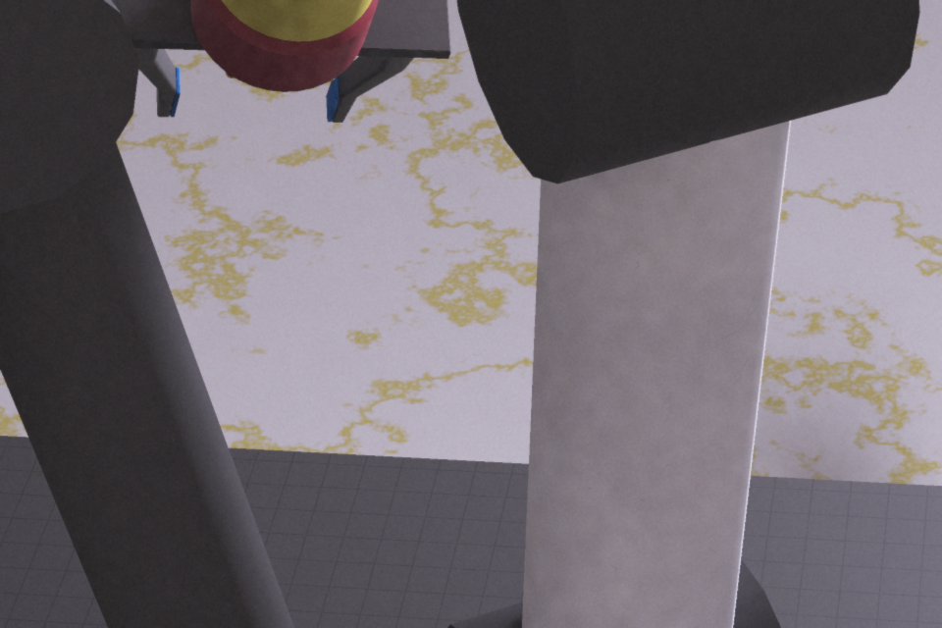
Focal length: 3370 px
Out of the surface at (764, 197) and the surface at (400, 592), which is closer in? surface at (764, 197)
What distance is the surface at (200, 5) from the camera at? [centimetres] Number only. 116.2
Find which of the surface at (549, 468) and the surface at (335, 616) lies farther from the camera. surface at (335, 616)
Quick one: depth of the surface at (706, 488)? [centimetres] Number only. 89.7
